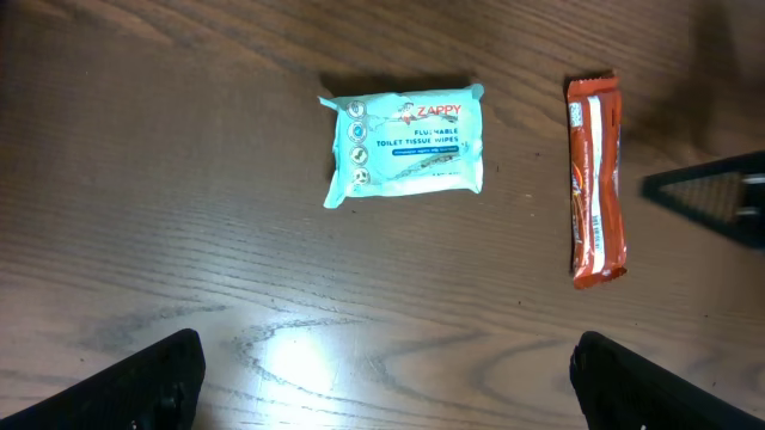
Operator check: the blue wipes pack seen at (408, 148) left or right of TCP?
right

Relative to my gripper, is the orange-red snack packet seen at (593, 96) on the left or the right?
right

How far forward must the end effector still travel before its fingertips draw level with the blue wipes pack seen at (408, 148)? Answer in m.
0.197 meters

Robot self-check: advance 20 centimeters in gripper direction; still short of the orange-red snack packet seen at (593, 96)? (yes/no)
yes

